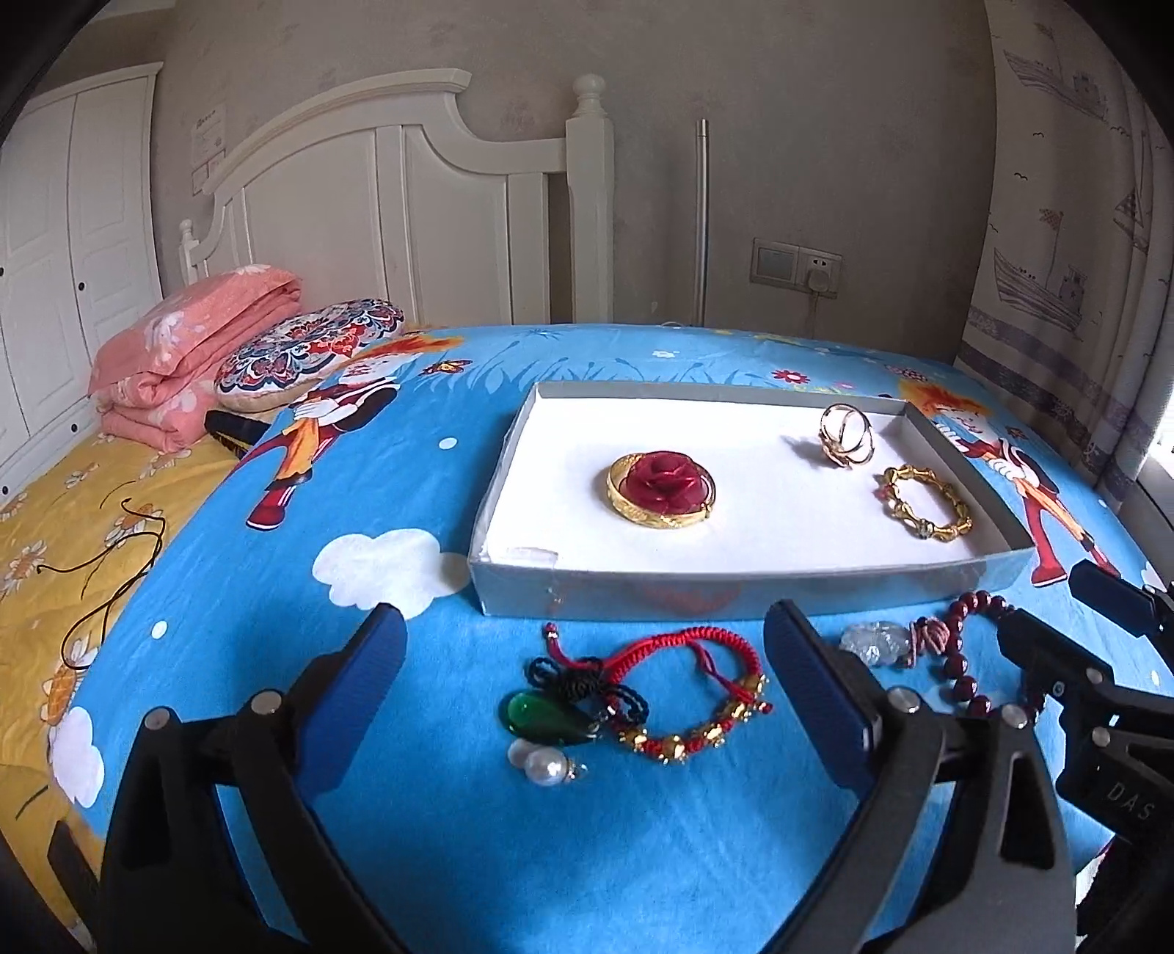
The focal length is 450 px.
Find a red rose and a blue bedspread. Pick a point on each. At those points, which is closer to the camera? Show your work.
Red rose: at (662, 481), depth ≈ 22.5 cm
Blue bedspread: at (698, 856), depth ≈ 10.1 cm
Depths: 10.1 < 22.5
Closer to the camera: blue bedspread
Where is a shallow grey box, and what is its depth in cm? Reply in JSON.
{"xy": [507, 591], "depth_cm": 17.0}
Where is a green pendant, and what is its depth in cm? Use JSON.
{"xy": [536, 717], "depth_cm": 14.1}
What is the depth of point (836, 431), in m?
0.29
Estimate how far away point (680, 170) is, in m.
0.67
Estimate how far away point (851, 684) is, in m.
0.07
